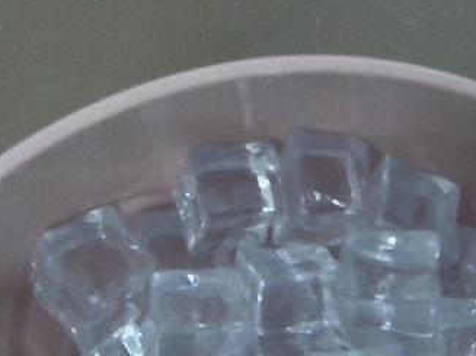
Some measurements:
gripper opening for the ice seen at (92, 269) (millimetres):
26
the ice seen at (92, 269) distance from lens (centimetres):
16
